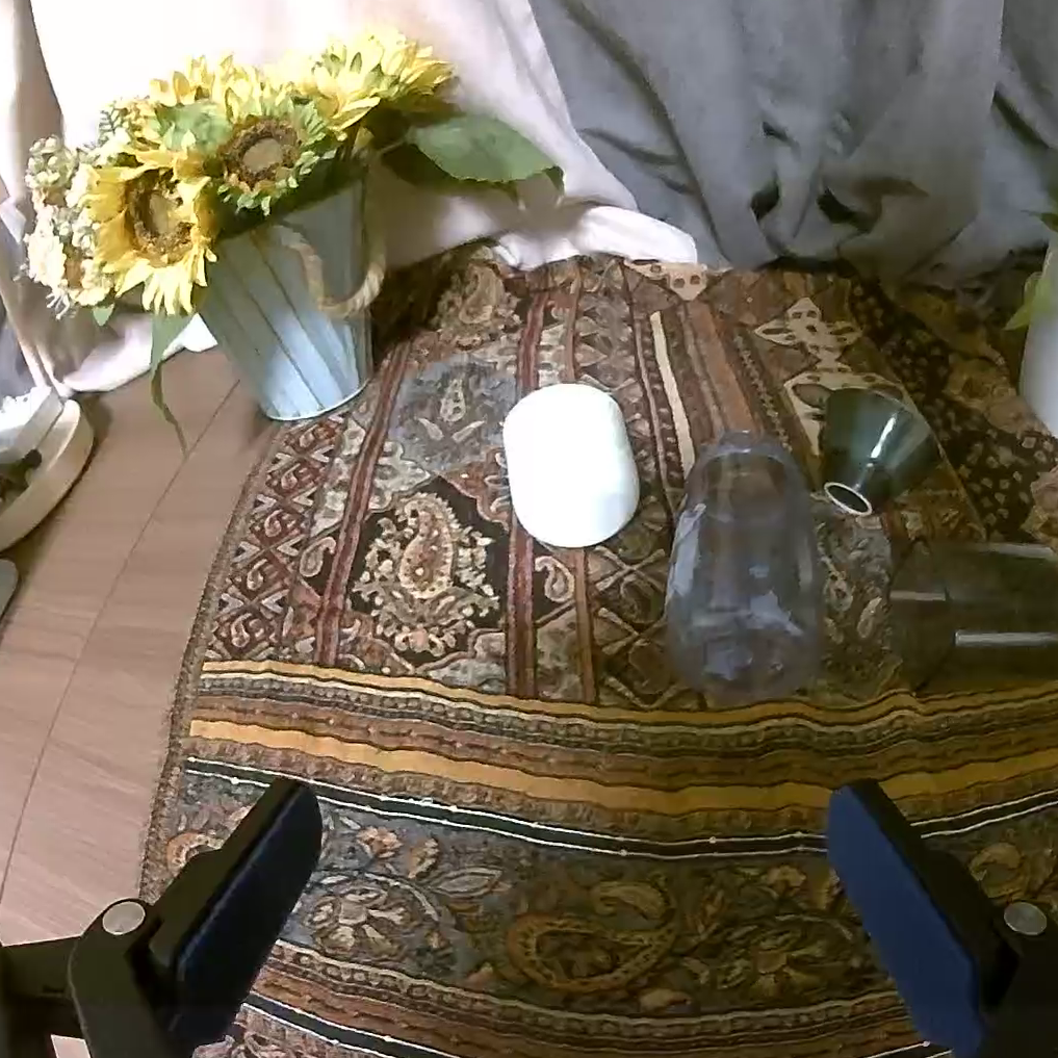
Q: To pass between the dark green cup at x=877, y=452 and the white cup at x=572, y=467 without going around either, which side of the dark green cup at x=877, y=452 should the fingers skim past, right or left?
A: Left.
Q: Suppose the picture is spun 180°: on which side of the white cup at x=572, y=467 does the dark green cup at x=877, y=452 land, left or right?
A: Left.
